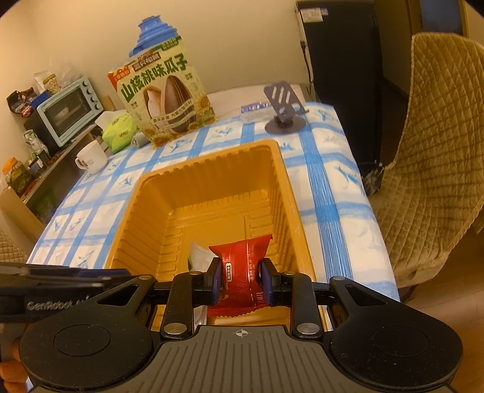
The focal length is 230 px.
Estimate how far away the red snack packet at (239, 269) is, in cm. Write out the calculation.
Physical size ≈ 4.9 cm
Edges: (238, 315), (240, 240)
Size in the image = sqrt((240 - 238)^2 + (315 - 240)^2) = 75 px
Distance = focal length * physical size / size in the image = 230 * 4.9 / 75 = 15.0 cm
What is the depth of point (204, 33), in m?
0.881
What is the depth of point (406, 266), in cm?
48.4
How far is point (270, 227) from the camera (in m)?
0.283
